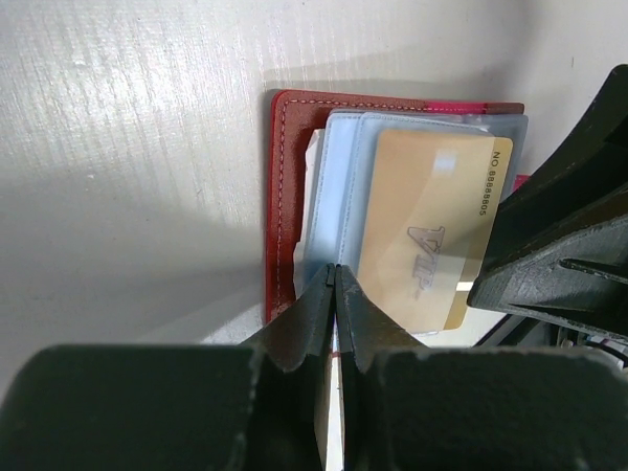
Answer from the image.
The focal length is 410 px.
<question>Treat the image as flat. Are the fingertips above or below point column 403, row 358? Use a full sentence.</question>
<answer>In the image, the fingertips are above point column 403, row 358.</answer>
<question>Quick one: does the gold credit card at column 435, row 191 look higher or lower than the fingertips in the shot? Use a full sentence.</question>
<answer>In the shot, the gold credit card at column 435, row 191 appears higher than the fingertips.</answer>
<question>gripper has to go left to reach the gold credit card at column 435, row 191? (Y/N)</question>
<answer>N</answer>
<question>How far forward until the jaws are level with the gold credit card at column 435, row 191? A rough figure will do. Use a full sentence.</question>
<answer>The axial distance from the jaws to the gold credit card at column 435, row 191 is 0.02 metres.</answer>
